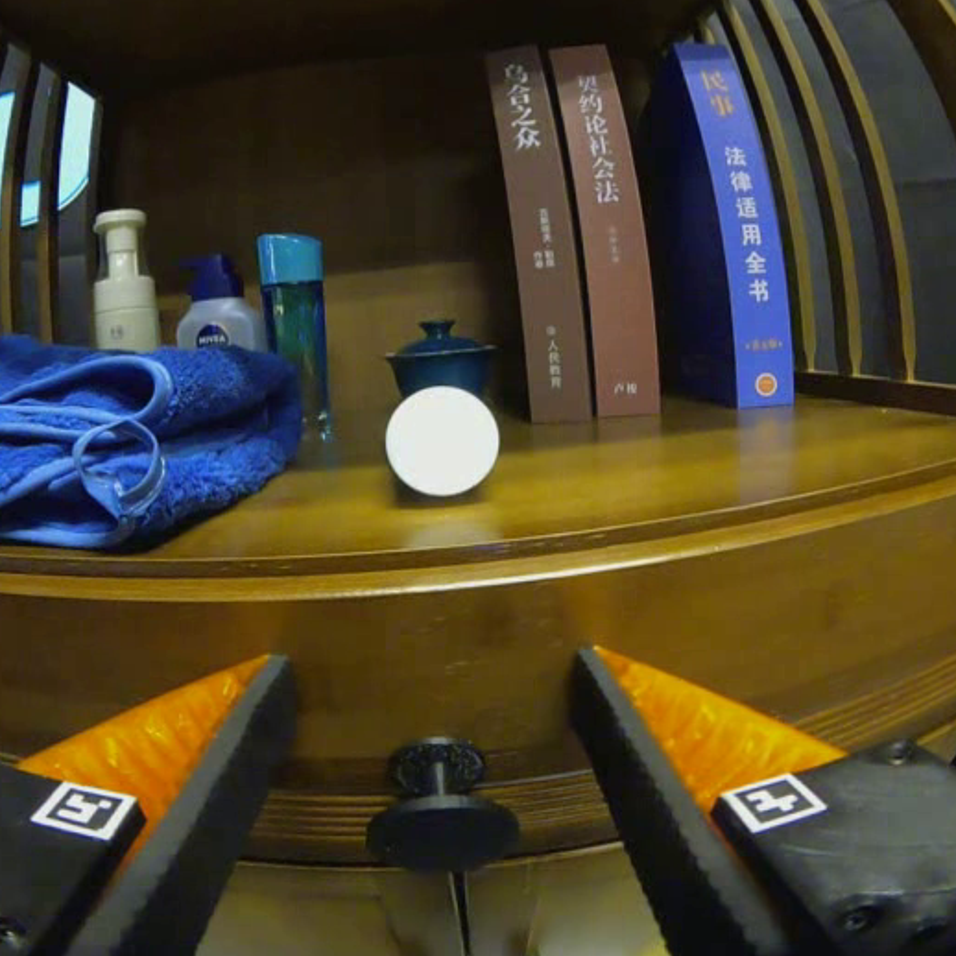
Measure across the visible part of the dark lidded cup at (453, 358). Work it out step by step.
Physical size ≈ 6.6 cm
Edges: (388, 358), (493, 358)
Size in pixels = 493 − 388 = 105 px
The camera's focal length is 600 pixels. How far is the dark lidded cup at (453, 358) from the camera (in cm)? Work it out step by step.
Distance from the camera = focal length × physical size / size in pixels = 600 × 6.6 / 105 = 37.7 cm
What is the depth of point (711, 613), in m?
0.131
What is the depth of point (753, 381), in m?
0.317
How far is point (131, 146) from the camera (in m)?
0.454
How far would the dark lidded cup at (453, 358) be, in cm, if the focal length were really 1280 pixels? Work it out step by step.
Distance from the camera = focal length × physical size / size in pixels = 1280 × 6.6 / 105 = 80.5 cm
